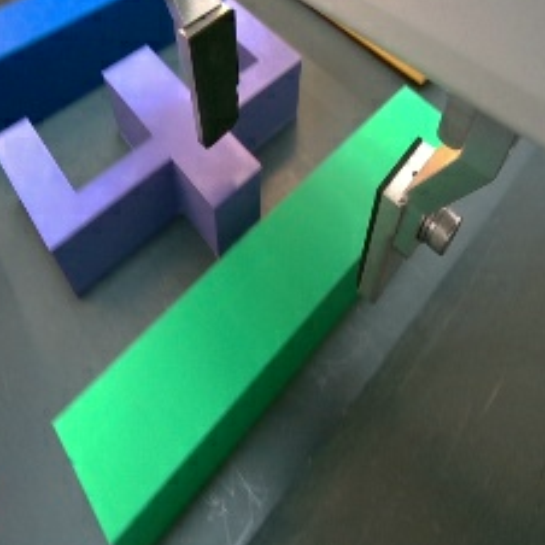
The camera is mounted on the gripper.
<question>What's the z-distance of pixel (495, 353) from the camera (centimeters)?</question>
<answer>about 13.1cm</answer>
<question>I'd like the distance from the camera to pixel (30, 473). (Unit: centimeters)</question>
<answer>about 14.9cm</answer>
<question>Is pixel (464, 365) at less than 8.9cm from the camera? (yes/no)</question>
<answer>no</answer>
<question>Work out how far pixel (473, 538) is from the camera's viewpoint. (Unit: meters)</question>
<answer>about 0.094m</answer>
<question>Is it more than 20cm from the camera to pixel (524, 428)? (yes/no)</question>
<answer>no</answer>
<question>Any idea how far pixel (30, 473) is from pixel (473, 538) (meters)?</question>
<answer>about 0.158m</answer>
